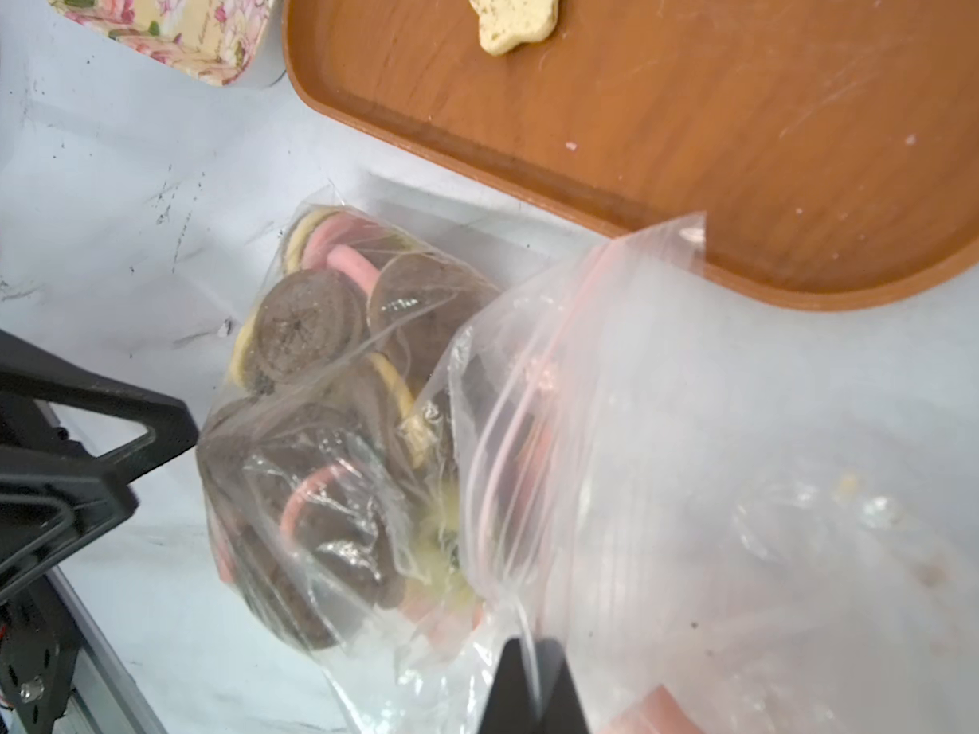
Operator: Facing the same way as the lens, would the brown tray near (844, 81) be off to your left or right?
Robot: right
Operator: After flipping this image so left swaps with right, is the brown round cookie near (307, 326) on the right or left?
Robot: right
